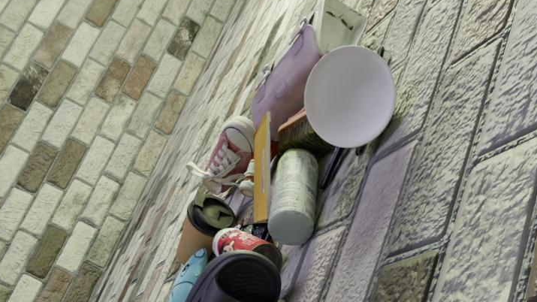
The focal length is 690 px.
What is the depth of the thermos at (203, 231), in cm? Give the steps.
Edge pixels: (224, 200), (175, 259)
Real size across the line of sight ≈ 14.1 cm
Apparent size = √((224 − 175)² + (259 − 200)²) = 77 px
Depth = focal length × real size / apparent size = 690 × 14.1 / 77 = 126.4 cm
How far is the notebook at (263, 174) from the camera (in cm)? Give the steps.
Edge pixels: (265, 113), (265, 222)
Real size across the line of sight ≈ 16.1 cm
Apparent size = 222 − 113 = 109 px
Depth = focal length × real size / apparent size = 690 × 16.1 / 109 = 101.9 cm
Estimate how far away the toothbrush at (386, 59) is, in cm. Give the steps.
Edge pixels: (384, 46), (359, 156)
Real size across the line of sight ≈ 14.5 cm
Apparent size = √((384 − 359)² + (156 − 46)²) = 113 px
Depth = focal length × real size / apparent size = 690 × 14.5 / 113 = 88.5 cm
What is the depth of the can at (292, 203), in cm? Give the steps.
Edge pixels: (299, 149), (289, 245)
Real size across the line of sight ≈ 12.8 cm
Apparent size = √((299 − 289)² + (245 − 149)²) = 97 px
Depth = focal length × real size / apparent size = 690 × 12.8 / 97 = 91.1 cm
